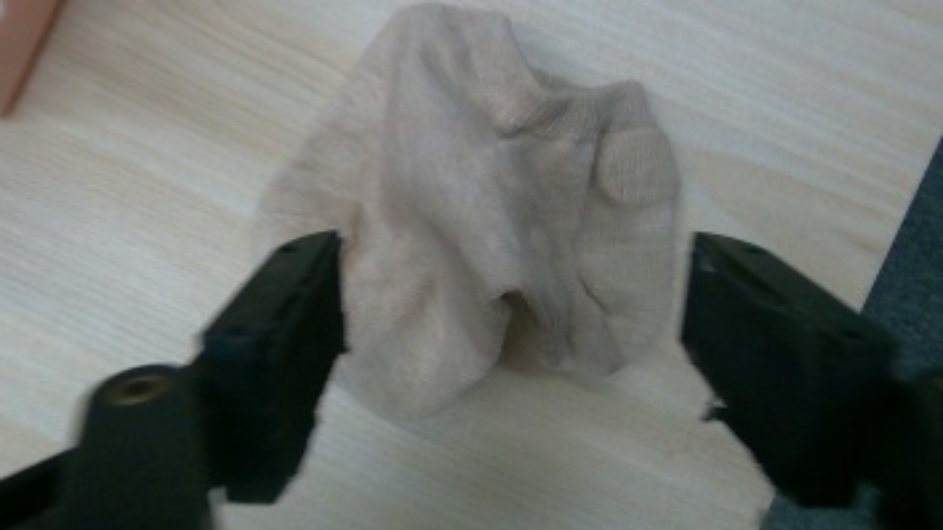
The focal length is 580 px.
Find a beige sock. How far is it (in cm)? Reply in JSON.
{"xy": [488, 177], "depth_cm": 13.1}
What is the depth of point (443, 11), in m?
0.14
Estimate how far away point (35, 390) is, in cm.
16.5
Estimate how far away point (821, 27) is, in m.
0.15
